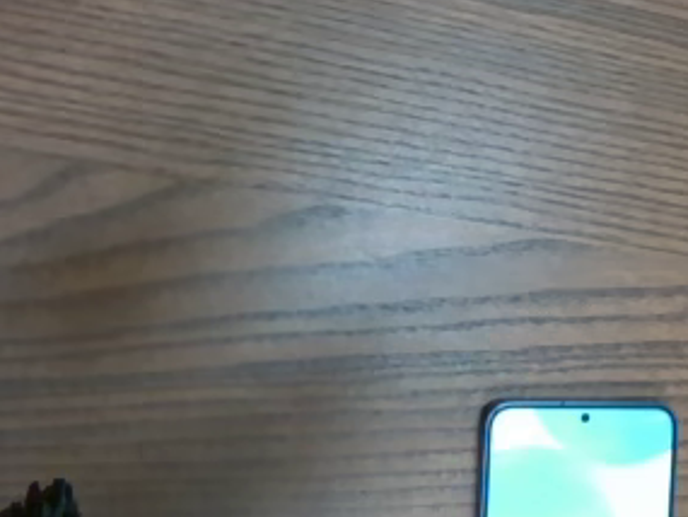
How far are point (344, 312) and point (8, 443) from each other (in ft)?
0.376

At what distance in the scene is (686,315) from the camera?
291 millimetres

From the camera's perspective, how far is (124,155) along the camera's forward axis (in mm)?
271

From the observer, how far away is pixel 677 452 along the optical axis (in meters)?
0.282

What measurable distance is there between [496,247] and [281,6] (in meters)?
0.113

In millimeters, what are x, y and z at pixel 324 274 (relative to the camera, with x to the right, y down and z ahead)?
(-6, 5, 277)

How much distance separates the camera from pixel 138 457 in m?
0.271

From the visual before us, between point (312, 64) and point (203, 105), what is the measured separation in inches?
1.55

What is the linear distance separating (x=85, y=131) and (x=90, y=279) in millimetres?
48

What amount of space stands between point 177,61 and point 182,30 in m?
0.011

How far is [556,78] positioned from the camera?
28.6cm

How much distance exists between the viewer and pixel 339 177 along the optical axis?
0.278 metres

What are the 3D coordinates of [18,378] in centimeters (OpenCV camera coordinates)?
(-10.3, 3.8, 26.7)

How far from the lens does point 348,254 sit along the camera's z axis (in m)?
0.278

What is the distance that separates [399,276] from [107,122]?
110 mm

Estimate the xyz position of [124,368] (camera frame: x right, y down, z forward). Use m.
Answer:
(-0.071, 0.036, 0.270)

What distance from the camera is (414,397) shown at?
0.280m

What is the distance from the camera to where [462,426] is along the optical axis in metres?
0.282
